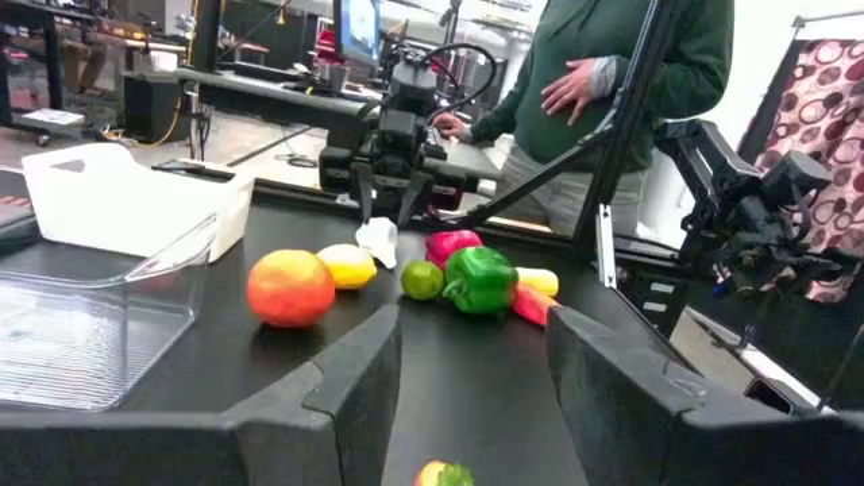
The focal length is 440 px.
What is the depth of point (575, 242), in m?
0.794
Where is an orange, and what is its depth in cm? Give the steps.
Position in the image: (289, 288)
Opposite edges: (247, 288), (334, 288)
Size in the image = 334 − 247 = 87 px
True size ≈ 7.3 cm
Distance = focal length × true size ÷ size in the image = 440 × 7.3 ÷ 87 = 36.9 cm
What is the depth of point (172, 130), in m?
4.261
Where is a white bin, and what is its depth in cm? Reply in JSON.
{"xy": [112, 207], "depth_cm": 43.5}
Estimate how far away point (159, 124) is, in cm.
421.5
